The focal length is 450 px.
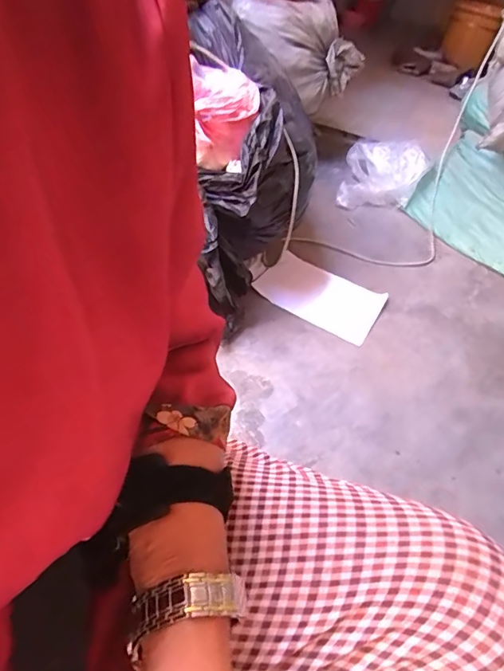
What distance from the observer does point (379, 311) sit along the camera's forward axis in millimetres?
1082

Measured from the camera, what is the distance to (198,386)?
276 millimetres

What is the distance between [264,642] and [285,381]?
67.3 cm

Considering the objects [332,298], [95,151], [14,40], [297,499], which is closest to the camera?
[14,40]

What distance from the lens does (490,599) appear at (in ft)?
0.781

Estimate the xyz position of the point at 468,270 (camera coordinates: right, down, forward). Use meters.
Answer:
(0.602, -0.181, 1.254)

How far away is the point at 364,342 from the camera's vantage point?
102.8 centimetres

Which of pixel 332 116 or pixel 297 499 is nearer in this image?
pixel 297 499

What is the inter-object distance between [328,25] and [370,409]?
120.5 centimetres

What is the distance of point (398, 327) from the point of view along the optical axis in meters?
1.059

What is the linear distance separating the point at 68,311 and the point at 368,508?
22.5 centimetres

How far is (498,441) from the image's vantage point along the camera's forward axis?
0.889 m

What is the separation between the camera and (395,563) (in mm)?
254

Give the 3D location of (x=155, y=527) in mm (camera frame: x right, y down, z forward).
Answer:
(-48, 97, 227)

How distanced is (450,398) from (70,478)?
932 millimetres

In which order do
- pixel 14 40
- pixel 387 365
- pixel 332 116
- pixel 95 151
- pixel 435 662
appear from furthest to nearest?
pixel 332 116 → pixel 387 365 → pixel 435 662 → pixel 95 151 → pixel 14 40

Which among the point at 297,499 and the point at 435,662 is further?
the point at 297,499

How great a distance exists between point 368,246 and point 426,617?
1162mm

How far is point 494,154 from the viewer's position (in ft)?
4.403

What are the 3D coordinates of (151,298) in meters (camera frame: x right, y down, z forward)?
(-0.045, -0.017, 0.202)

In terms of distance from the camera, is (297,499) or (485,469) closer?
(297,499)

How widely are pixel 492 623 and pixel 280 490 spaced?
5.34 inches

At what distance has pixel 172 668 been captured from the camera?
7.34 inches
